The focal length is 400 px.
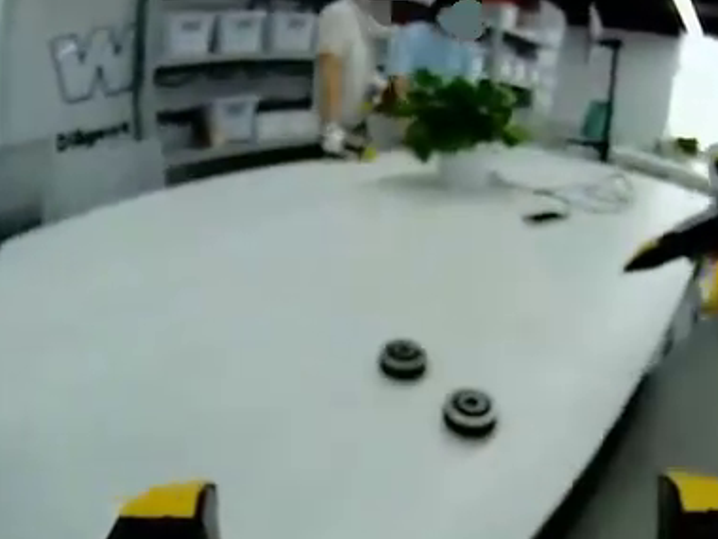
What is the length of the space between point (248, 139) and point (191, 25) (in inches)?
33.83

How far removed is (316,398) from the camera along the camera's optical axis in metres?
0.327

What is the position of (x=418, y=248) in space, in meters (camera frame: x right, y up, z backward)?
(0.092, 0.033, -0.619)

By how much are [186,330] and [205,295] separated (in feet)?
0.258

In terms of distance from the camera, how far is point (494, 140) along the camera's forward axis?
2.958 feet

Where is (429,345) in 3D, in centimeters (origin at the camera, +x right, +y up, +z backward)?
(7.0, -7.6, -39.1)

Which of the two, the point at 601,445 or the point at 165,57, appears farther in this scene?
the point at 165,57

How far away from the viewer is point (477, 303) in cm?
46.2

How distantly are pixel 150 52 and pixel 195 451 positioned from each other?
2164mm

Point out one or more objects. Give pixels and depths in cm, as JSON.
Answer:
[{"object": "wheels", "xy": [403, 362], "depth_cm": 34.0}]

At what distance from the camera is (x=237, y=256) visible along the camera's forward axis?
608 millimetres

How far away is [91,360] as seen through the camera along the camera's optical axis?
0.368 metres

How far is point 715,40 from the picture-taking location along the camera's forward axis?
2.764 meters

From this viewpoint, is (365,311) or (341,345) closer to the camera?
(341,345)

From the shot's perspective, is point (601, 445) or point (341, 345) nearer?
point (601, 445)

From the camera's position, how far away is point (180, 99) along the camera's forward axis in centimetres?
236.3

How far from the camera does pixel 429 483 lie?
0.797ft

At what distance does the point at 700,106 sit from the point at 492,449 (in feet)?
17.370
